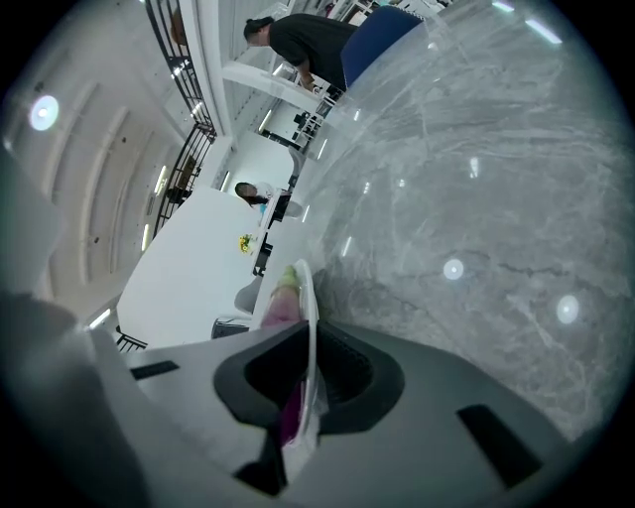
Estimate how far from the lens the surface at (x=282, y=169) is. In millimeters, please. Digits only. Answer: 4828
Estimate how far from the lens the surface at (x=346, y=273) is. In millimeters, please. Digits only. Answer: 127
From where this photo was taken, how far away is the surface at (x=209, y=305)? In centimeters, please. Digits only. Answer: 263.1
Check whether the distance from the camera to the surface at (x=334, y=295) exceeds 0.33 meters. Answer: Nope.
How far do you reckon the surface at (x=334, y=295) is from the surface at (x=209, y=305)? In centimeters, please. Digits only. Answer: 351.6
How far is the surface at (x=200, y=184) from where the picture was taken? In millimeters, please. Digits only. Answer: 3288
